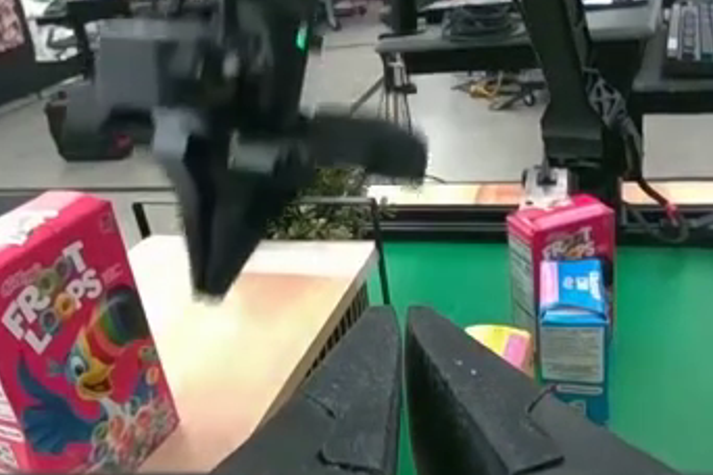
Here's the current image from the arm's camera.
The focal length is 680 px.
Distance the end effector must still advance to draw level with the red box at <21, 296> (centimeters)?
13.1 cm.
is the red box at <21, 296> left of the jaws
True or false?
true
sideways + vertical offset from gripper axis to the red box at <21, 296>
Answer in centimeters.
13.0 cm to the left, 5.9 cm down.
